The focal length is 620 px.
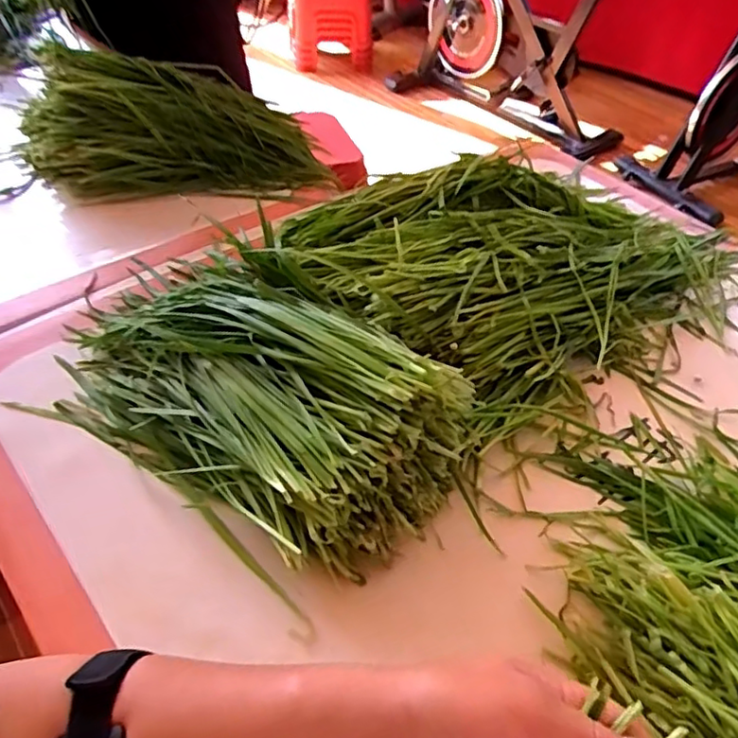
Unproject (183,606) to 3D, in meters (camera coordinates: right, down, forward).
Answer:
(-0.117, 0.150, 0.394)

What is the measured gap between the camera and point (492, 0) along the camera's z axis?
7.933 feet

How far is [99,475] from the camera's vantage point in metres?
0.459

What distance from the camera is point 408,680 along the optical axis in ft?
0.886

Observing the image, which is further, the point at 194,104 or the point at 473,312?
the point at 194,104

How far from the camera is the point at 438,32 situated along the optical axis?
2559 mm

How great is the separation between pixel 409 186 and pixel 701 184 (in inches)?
79.34

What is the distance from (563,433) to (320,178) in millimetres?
446

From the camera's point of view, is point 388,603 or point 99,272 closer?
point 388,603

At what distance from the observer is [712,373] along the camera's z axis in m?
0.552

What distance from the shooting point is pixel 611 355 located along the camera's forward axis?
550 mm

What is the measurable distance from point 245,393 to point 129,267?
0.264m

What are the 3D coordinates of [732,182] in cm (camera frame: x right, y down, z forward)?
(140.6, -72.1, 231.5)

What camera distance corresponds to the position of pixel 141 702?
0.974ft

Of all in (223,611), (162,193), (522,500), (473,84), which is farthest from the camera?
(473,84)

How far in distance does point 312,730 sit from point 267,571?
147 mm

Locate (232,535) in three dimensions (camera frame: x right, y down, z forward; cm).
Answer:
(-9.2, 11.4, 42.3)

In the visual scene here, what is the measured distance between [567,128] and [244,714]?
8.727 ft

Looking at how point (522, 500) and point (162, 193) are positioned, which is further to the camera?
point (162, 193)

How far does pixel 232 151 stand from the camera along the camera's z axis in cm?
74.8

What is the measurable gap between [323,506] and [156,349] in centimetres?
20.6

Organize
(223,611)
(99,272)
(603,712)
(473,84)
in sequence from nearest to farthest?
1. (603,712)
2. (223,611)
3. (99,272)
4. (473,84)

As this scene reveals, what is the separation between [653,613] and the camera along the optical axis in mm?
356
